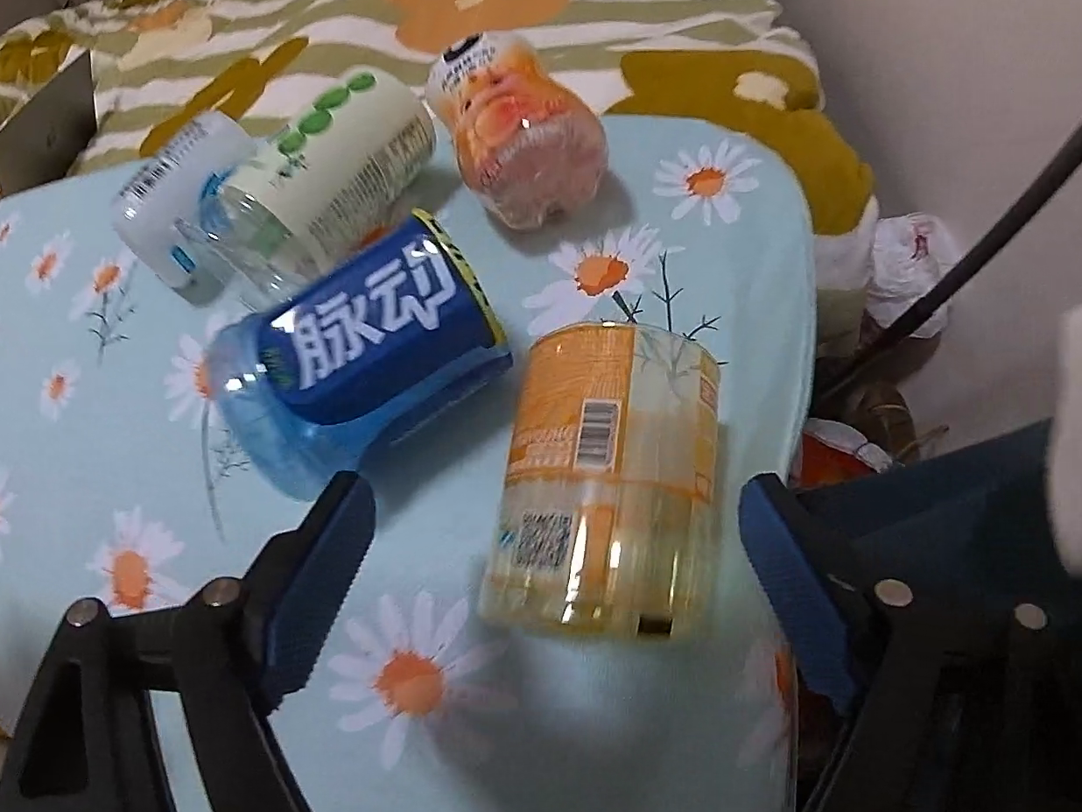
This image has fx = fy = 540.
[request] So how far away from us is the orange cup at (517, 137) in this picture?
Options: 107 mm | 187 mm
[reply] 187 mm
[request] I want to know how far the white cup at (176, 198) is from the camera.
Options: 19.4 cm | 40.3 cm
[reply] 19.4 cm
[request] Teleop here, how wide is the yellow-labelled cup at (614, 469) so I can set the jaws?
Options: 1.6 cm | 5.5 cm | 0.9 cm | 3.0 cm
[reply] 5.5 cm
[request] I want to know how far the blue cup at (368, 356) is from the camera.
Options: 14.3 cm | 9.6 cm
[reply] 14.3 cm
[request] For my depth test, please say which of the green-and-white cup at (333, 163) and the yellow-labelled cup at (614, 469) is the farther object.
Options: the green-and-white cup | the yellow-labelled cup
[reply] the green-and-white cup
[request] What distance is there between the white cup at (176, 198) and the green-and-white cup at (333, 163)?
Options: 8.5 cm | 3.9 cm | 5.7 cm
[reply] 8.5 cm
